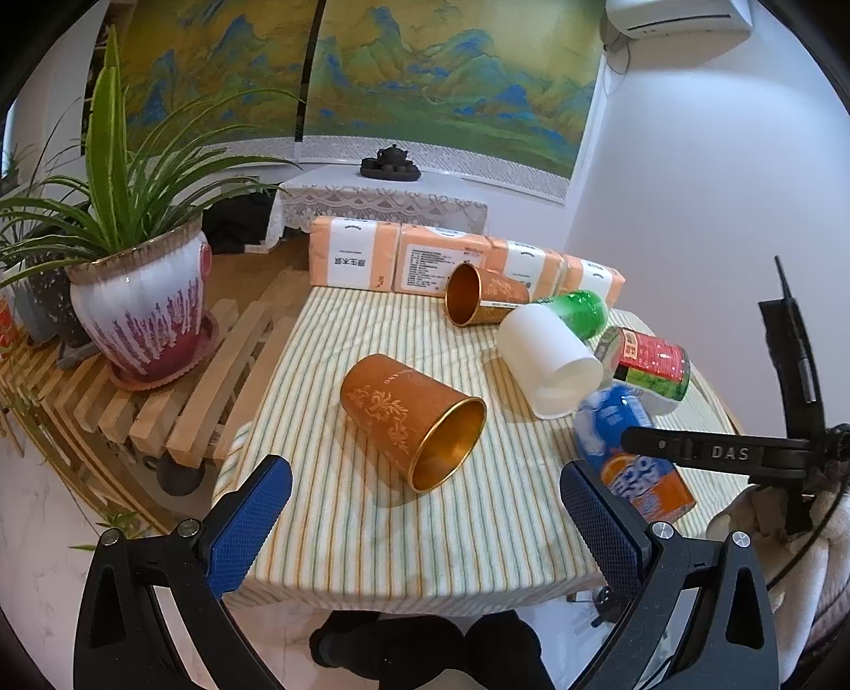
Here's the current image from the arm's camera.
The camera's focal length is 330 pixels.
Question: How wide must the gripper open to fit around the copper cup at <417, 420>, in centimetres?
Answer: 6 cm

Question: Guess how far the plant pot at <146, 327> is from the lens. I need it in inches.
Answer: Approximately 8 in.

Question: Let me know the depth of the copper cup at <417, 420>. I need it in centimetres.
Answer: Depth: 18 cm.

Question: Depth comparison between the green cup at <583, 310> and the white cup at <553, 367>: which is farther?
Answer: Looks like the green cup.

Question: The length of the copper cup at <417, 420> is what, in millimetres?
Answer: It's about 102 mm long.

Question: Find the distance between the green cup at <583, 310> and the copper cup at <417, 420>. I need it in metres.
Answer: It comes to 0.28 m.

